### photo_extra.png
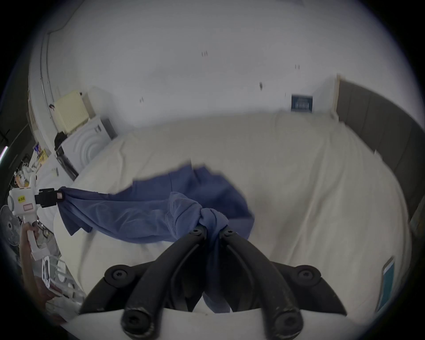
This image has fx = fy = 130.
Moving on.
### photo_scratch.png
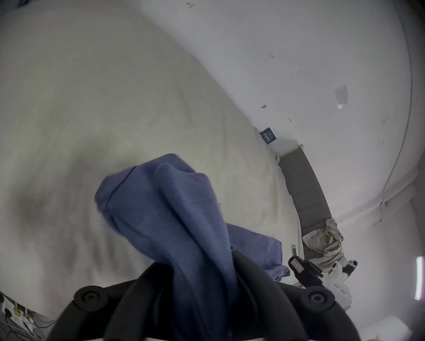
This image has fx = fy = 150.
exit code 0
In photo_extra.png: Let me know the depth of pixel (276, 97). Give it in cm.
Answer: 71.9
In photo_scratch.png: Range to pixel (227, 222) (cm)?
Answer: 33.3
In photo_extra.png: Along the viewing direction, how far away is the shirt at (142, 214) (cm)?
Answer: 25.0
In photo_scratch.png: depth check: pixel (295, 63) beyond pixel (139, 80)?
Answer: Yes
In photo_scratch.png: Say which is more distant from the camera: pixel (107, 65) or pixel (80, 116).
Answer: pixel (107, 65)
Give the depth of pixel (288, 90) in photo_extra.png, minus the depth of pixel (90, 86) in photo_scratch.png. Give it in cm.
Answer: 49.0
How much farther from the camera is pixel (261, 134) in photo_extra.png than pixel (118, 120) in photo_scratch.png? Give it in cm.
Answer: 24.6
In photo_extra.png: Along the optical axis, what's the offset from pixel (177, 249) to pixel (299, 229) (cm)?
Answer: 12.1
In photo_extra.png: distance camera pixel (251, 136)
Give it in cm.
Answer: 44.8
